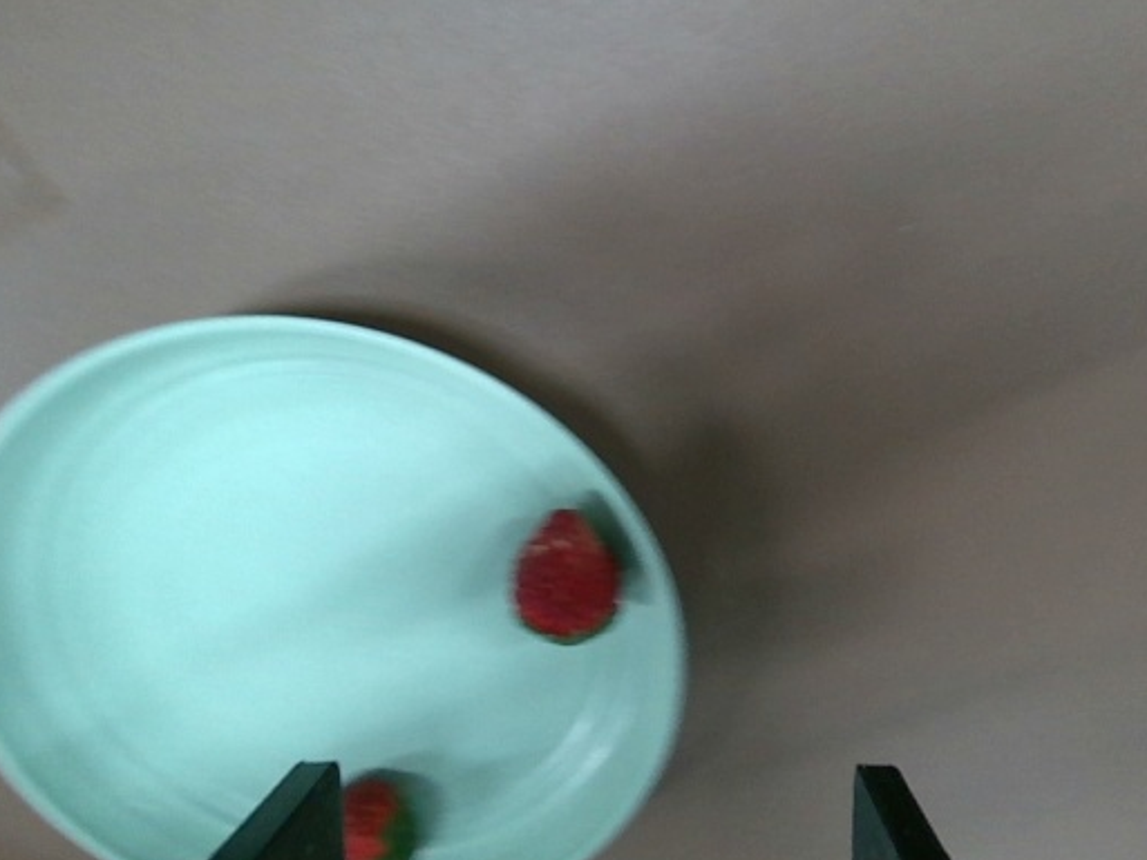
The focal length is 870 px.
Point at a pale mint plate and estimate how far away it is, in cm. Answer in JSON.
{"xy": [229, 546], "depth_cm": 24.5}
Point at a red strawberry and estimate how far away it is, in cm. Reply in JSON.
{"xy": [566, 570], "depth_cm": 22.6}
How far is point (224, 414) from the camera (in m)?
0.23
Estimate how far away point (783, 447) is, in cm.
24.3
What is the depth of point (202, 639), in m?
0.26
